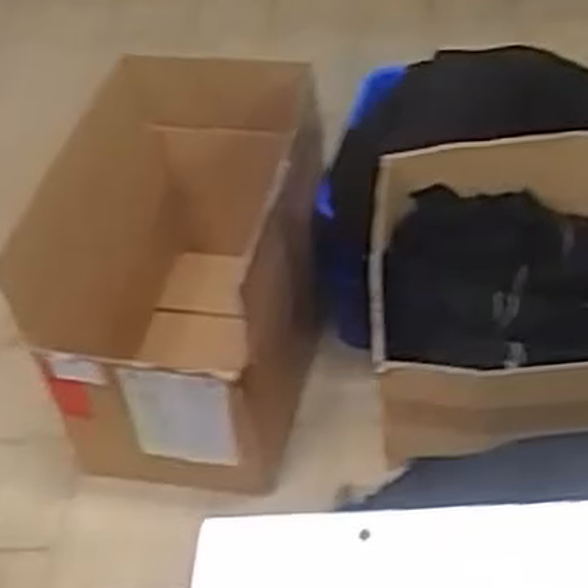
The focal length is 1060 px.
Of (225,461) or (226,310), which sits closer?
(225,461)

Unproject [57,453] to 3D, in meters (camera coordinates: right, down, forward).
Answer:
(-0.375, 0.253, 1.793)

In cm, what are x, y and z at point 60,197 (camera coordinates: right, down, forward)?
(-42.3, -17.9, 199.8)

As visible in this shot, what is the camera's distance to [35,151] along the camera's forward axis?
102.29 inches

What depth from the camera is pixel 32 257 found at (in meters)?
2.057

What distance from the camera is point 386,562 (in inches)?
29.23

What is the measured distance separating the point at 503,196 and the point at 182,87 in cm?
63.1

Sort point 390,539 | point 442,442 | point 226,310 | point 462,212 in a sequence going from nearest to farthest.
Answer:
point 390,539, point 442,442, point 462,212, point 226,310

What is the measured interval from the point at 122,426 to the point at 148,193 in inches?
16.95

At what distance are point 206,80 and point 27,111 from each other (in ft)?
3.663

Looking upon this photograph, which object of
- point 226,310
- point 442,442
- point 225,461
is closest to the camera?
point 442,442

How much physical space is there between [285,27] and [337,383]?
119.8 cm

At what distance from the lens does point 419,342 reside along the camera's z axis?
1.220 m

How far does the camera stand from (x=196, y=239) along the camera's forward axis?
1.952m

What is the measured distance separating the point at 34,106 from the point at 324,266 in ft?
4.190

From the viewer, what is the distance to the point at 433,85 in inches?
69.37

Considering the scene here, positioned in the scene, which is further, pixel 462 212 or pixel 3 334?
pixel 3 334

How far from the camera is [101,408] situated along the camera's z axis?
1.762 metres

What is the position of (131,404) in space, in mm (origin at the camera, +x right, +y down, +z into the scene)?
(-253, 172, 1741)

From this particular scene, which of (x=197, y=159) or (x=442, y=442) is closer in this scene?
(x=442, y=442)

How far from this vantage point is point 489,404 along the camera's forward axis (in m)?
1.157

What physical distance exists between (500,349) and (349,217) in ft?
1.777

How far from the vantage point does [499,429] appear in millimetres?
1184
